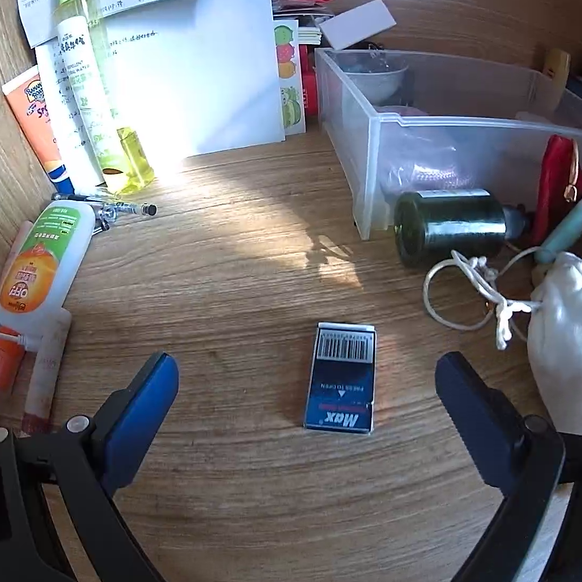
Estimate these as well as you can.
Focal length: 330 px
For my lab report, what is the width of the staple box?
0.03 meters.
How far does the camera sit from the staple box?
0.13 meters.
